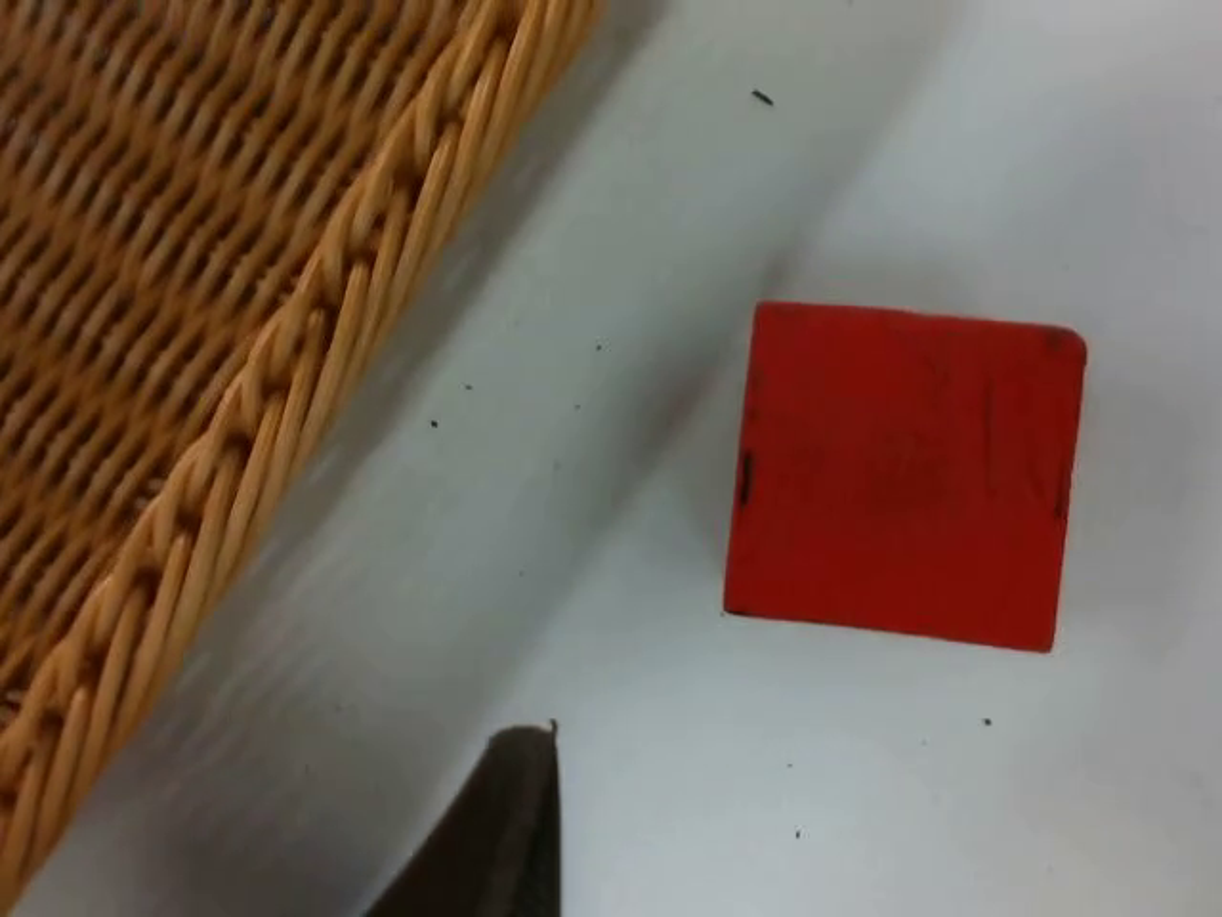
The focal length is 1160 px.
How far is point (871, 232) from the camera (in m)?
0.224
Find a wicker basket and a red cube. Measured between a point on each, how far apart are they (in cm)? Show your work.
Wicker basket: at (289, 383), depth ~ 17.2 cm
Red cube: at (898, 476), depth ~ 17.4 cm
Offset in the image plane ~ 9.1 cm
Depth offset = 17.4 - 17.2 = 0.2 cm
Distance = sqrt(offset in the image plane**2 + depth offset**2) = sqrt(9.1**2 + 0.2**2) = 9.1 cm
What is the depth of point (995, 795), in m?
0.222
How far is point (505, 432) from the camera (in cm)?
23.2
